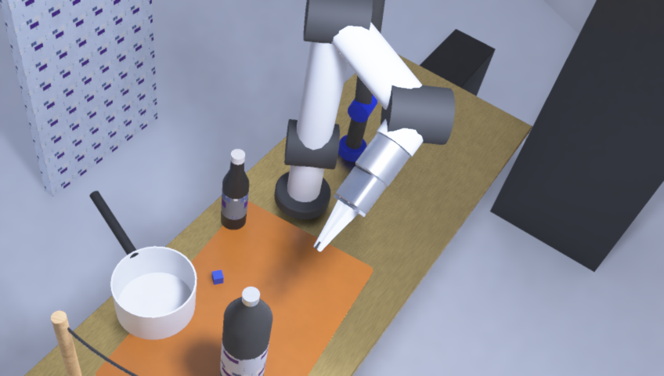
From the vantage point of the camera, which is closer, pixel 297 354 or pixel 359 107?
pixel 297 354

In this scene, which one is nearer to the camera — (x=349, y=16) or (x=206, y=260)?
(x=349, y=16)

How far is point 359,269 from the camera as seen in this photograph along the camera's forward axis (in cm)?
167.8

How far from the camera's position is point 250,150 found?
3.07 metres

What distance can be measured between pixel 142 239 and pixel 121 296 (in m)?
1.19

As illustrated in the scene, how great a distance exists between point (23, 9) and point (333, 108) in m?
1.18

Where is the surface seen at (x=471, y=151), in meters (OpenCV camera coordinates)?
(0.384, -0.100, 1.987)

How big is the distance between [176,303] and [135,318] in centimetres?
13.3

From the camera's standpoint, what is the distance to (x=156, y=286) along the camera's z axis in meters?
1.57

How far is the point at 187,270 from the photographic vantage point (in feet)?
5.05

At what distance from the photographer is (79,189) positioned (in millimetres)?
2805

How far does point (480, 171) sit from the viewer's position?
194.2cm

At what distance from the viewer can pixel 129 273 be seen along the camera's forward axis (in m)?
1.54

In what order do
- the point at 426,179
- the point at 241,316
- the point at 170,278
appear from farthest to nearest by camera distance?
the point at 426,179, the point at 170,278, the point at 241,316

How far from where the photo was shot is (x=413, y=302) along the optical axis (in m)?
2.69

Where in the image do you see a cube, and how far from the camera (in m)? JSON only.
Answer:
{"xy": [218, 277], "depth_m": 1.582}

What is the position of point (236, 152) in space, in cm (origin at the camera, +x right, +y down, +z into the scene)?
(-20.3, -7.6, 154.5)

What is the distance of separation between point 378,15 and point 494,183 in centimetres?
172.9
